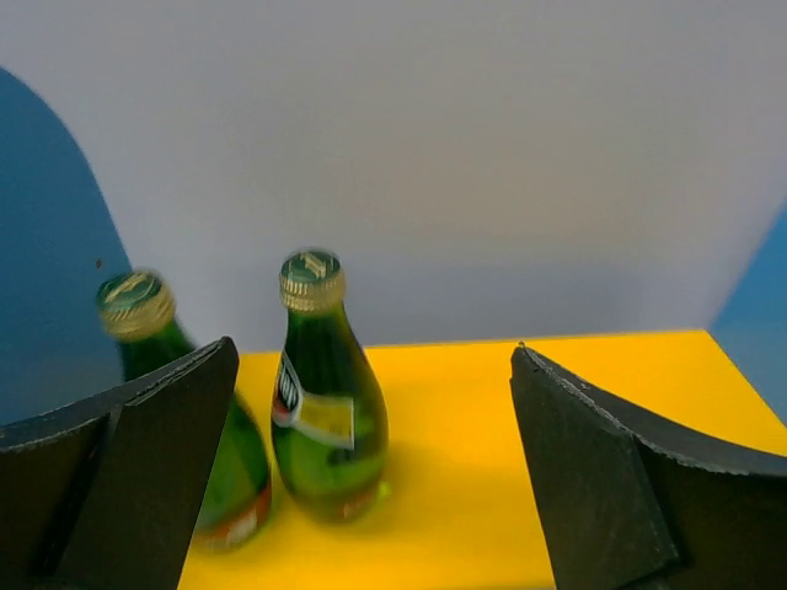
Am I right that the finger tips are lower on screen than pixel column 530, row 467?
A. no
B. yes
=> A
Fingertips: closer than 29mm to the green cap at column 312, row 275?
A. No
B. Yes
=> A
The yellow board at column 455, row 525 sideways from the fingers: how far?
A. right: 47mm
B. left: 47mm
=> A
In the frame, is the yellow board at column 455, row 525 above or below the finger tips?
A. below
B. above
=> A
